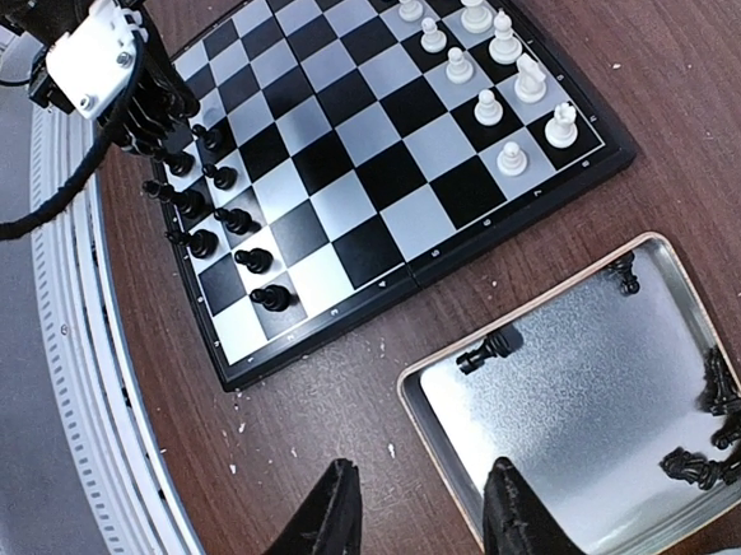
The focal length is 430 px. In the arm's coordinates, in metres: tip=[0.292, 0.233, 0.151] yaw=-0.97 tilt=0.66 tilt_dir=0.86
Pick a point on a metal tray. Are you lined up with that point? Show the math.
Metal tray: at (573, 364)
Spot straight below the gripper: (471, 400)
Error right in the picture ≈ 0.057 m
Error up in the picture ≈ 0.017 m
Picture right, in the arm's axes = (cos(yaw), sin(yaw)) = (cos(-0.97), sin(-0.97)) = (0.565, -0.825)
Picture up, in the arm's axes = (-sin(yaw), cos(yaw)) = (0.825, 0.565)
Move = error right × picture right + error up × picture up = 0.057 × (0.565, -0.825) + 0.017 × (0.825, 0.565) = (0.046, -0.037) m
Target = tip + move = (0.292, 0.233) + (0.046, -0.037) = (0.338, 0.196) m
Distance to move = √(0.046² + (-0.037)²) = 0.059 m
Lined up (within 0.02 m)? 0.059 ≥ 0.02, so no
